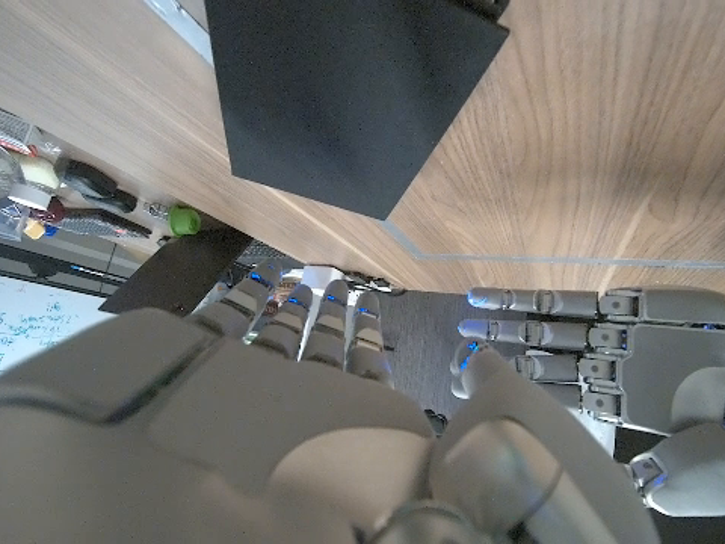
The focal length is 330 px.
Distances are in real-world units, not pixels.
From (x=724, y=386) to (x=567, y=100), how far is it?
17.1cm

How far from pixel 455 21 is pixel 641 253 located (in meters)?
0.332

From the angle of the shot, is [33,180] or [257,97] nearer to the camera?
[257,97]

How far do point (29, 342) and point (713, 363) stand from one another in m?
2.000

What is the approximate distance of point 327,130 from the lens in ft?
0.670

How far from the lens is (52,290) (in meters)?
1.500

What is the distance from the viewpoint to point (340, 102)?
184mm

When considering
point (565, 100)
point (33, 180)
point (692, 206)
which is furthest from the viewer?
point (33, 180)

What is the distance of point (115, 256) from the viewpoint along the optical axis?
1.746m

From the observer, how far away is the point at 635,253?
33.6 cm

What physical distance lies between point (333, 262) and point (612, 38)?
501 millimetres

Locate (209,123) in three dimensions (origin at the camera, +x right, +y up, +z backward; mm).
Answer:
(-120, 109, -279)

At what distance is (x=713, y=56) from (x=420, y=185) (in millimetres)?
191

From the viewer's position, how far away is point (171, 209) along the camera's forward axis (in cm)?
60.3

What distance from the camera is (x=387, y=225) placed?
15.82 inches

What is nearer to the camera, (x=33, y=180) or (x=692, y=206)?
(x=692, y=206)

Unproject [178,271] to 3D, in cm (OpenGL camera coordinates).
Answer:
(-31.9, 0.0, -61.5)

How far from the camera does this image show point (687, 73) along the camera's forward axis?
15.0cm

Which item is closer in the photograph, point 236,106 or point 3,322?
point 236,106

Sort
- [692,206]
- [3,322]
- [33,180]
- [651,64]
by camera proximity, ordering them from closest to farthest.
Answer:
1. [651,64]
2. [692,206]
3. [33,180]
4. [3,322]

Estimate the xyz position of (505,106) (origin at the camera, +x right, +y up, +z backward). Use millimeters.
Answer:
(85, 90, -194)

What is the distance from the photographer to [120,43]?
0.715 feet

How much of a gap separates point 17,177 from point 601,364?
27.39 inches
